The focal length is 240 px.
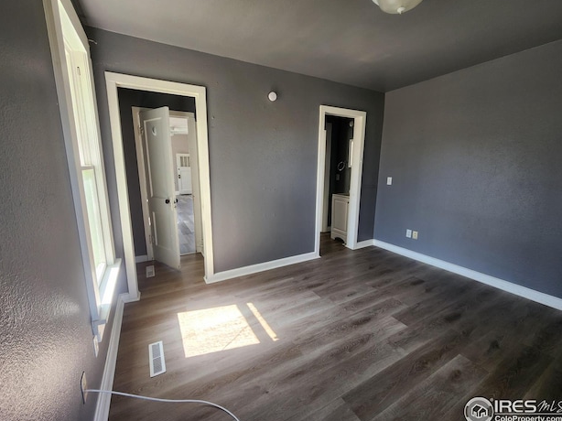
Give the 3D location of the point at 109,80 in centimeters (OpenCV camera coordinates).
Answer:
(-154, -116, 222)

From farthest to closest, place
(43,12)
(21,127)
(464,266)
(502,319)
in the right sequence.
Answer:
(464,266)
(502,319)
(43,12)
(21,127)

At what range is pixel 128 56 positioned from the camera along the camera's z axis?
7.44 ft

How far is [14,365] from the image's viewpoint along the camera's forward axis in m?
0.63

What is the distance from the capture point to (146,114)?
3190mm

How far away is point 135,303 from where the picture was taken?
2514mm

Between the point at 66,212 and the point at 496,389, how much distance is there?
8.90ft

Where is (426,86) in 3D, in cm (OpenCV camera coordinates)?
(200, -170, 333)

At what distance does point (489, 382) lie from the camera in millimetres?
1612

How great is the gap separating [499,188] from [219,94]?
3.32m

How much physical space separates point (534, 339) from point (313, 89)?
3.41 meters

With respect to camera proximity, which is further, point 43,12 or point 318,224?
point 318,224

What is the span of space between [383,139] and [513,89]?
1.63m

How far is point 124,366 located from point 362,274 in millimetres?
2659

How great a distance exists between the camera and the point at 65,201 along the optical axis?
3.77 feet

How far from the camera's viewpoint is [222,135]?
276 cm

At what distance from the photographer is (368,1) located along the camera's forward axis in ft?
5.65

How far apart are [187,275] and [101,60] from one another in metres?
2.39

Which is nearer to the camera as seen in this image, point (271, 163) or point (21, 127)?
point (21, 127)

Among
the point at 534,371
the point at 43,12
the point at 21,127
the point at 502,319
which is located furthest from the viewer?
the point at 502,319

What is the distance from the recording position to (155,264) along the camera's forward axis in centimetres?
352

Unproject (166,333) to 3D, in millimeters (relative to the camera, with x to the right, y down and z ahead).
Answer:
(-978, 1050, 2069)

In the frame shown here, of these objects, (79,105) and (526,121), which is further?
(526,121)
